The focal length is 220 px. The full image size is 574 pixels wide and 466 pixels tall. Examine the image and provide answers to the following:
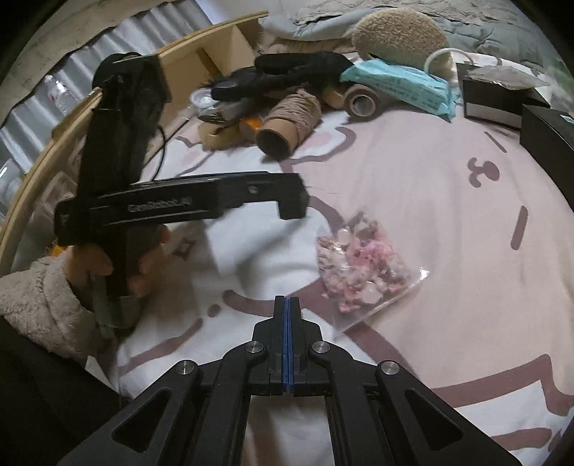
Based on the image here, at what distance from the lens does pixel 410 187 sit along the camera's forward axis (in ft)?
0.445

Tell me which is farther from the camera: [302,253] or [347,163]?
[347,163]

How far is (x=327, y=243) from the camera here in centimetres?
13.4

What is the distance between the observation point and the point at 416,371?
76 mm

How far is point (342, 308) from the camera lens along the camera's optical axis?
10.8 centimetres

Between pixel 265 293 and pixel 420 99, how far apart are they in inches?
9.98

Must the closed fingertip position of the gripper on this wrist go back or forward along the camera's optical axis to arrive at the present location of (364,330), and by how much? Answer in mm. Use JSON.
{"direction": "back", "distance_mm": 30}

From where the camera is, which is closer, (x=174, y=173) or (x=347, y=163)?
(x=347, y=163)

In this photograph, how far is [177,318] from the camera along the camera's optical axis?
0.490 feet

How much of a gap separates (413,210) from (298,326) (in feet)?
0.327

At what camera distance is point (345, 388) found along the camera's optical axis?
57mm

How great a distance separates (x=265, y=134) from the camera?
216 mm

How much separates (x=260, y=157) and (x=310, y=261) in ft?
0.560

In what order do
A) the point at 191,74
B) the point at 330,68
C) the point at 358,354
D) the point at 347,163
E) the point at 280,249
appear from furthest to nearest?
the point at 191,74 → the point at 330,68 → the point at 347,163 → the point at 280,249 → the point at 358,354

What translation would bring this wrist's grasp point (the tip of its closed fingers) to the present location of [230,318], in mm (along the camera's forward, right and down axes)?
(6, -40, 10)

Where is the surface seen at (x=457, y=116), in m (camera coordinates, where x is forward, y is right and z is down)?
(0.158, 0.184, -0.143)

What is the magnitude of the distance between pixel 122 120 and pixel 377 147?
7.88 inches

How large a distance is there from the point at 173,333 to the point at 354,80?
0.316m

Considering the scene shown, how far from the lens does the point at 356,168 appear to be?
0.172 m

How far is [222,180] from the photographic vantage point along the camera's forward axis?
10.5 cm

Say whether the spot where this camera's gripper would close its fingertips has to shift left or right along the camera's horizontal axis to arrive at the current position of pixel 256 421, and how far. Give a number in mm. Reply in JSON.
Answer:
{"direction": "left", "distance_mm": 18}

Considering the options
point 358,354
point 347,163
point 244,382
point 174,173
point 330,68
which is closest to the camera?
point 244,382

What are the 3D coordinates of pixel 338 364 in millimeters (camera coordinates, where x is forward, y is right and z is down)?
(68, 17, 41)

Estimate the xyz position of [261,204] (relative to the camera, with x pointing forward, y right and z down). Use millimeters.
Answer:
(194, -25, -38)

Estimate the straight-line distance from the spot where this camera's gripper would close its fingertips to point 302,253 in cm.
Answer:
3.6

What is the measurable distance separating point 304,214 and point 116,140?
0.135 meters

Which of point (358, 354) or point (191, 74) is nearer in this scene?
point (358, 354)
